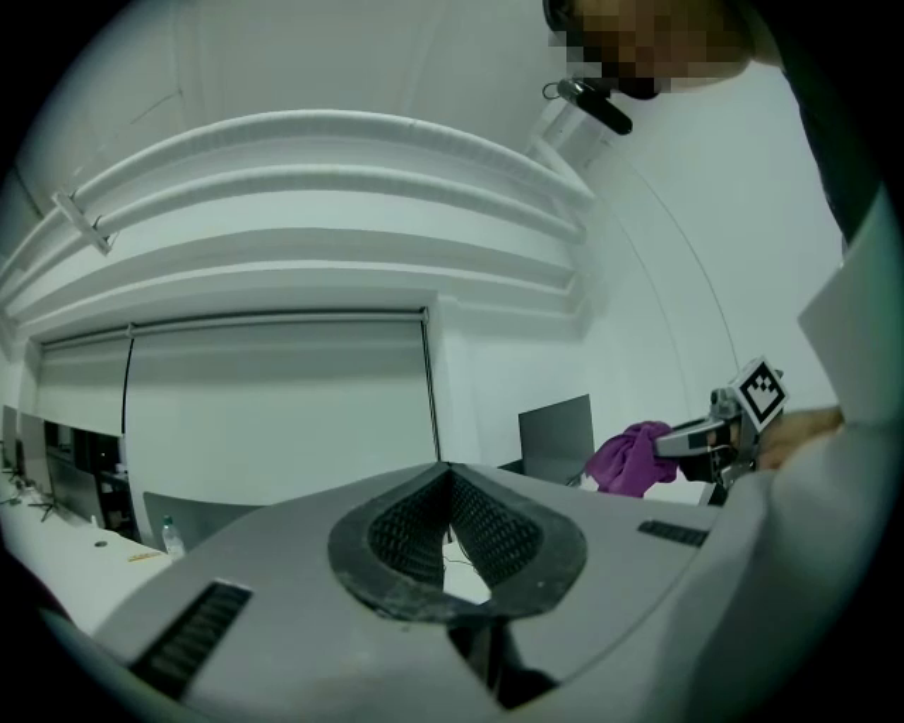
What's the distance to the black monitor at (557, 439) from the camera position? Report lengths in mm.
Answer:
about 744 mm
